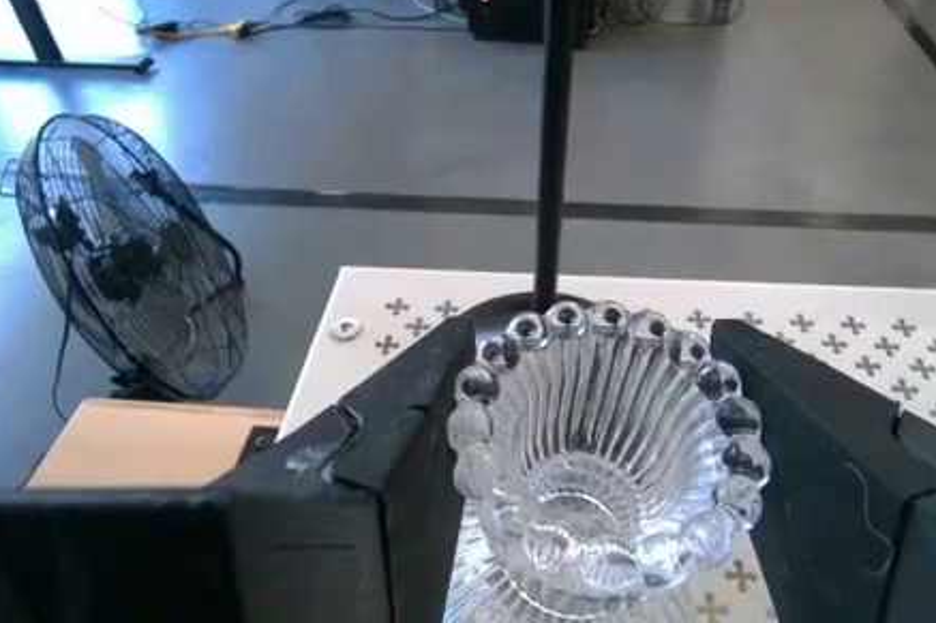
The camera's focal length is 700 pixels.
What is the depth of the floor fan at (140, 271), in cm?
129.3
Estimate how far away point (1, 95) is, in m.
2.46
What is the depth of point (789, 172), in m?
2.09
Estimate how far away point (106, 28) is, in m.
2.85
